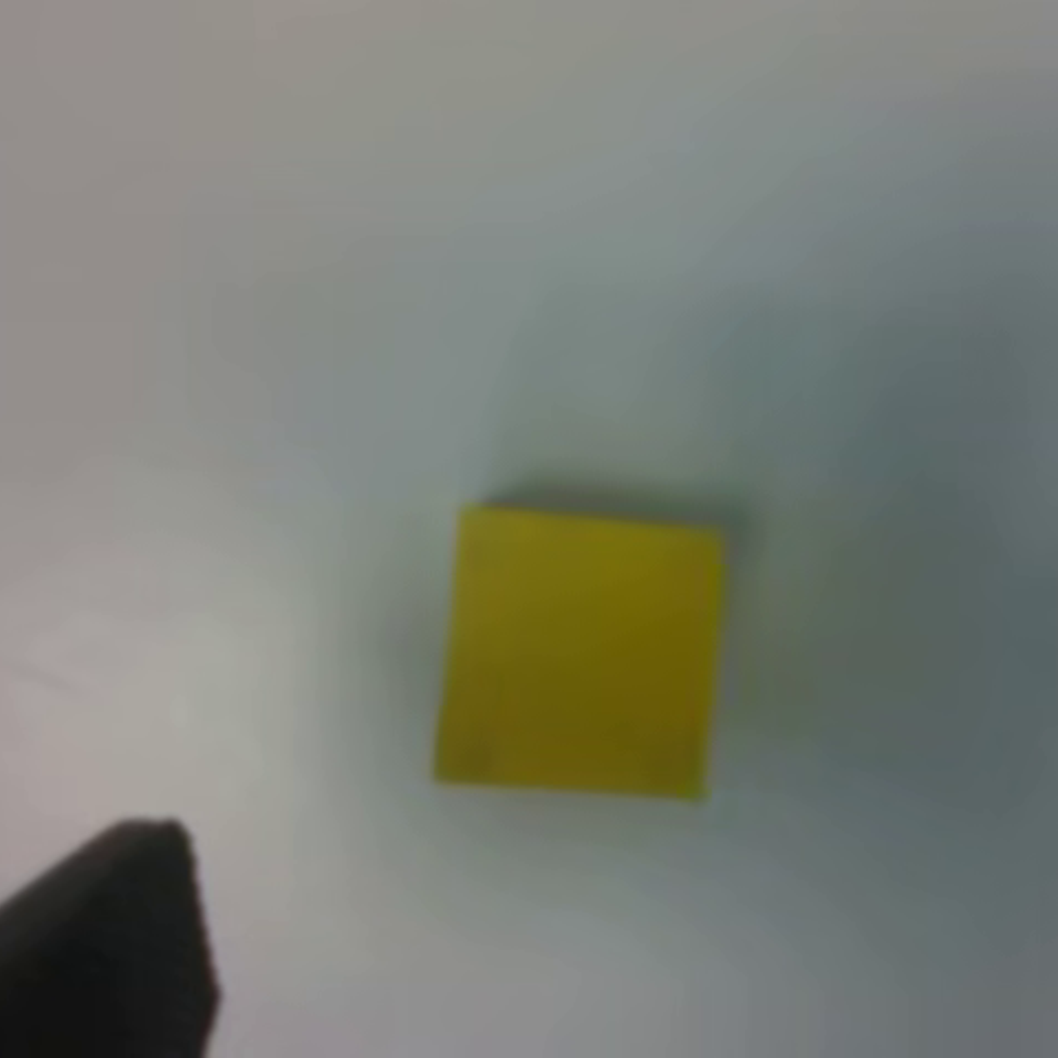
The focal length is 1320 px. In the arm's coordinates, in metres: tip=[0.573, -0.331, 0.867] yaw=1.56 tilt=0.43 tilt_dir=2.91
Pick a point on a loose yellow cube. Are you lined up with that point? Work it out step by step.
Loose yellow cube: at (583, 649)
Spot straight below the gripper: (654, 767)
Offset right in the image ≈ -0.009 m
Offset up in the image ≈ 0.017 m
Image right, in the arm's axes = (cos(yaw), sin(yaw)) = (cos(1.56), sin(1.56)) = (0.011, 1.000)
Image up, in the arm's axes = (-sin(yaw), cos(yaw)) = (-1.000, 0.011)
Move = offset right × image right + offset up × image up = -0.009 × (0.011, 1.000) + 0.017 × (-1.000, 0.011) = (-0.017, -0.009) m
New position = tip + move = (0.573, -0.331) + (-0.017, -0.009) = (0.556, -0.340) m
Length of the move = √((-0.017)² + (-0.009)²) = 0.019 m
Lined up (within 0.02 m)? 0.019 < 0.02, so yes
